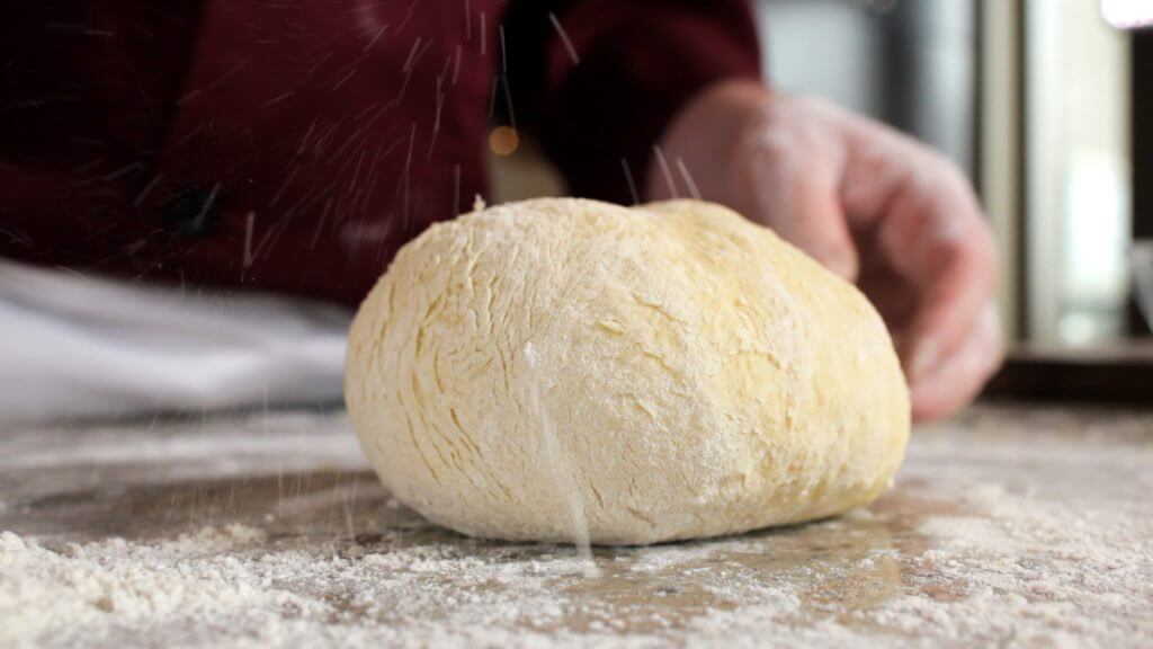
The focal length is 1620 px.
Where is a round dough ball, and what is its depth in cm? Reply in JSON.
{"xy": [623, 374], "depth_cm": 46.7}
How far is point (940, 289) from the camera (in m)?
0.664
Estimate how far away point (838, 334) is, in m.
0.499
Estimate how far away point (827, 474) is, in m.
0.495
